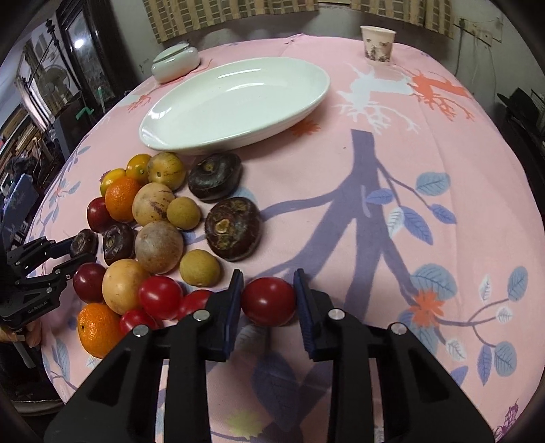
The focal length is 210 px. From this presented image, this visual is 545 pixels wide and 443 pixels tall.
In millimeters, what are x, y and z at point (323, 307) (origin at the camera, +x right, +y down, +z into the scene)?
(23, 36, 82)

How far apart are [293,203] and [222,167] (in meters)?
0.065

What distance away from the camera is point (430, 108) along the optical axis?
0.622 ft

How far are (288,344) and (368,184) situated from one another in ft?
0.443

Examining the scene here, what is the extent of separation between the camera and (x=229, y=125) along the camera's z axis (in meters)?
0.224

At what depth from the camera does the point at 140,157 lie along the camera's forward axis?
187 mm

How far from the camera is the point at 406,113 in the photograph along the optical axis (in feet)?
0.634

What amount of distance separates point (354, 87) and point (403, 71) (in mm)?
160

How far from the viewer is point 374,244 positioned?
0.133 metres

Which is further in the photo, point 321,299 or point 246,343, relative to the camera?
point 246,343

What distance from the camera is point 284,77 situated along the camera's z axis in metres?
0.263

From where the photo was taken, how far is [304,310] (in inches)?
3.27

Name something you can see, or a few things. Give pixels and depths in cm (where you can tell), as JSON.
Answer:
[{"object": "paper cup", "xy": [377, 44]}, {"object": "red tomato", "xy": [268, 302], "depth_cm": 10.0}]

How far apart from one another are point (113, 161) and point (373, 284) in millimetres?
373

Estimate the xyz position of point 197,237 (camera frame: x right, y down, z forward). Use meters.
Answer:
(-0.058, 0.011, 0.161)

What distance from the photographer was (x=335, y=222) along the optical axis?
147mm

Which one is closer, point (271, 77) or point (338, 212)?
point (338, 212)

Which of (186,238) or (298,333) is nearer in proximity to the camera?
(298,333)
